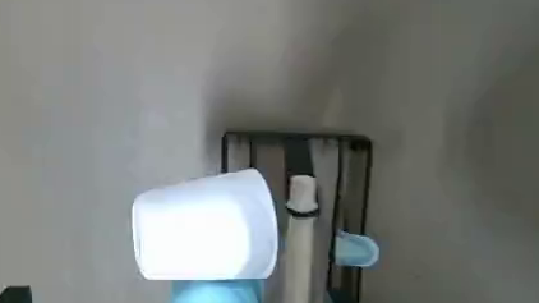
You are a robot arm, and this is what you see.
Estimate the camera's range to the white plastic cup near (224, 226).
approximately 30.6cm
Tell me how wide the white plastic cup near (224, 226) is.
approximately 9.0cm
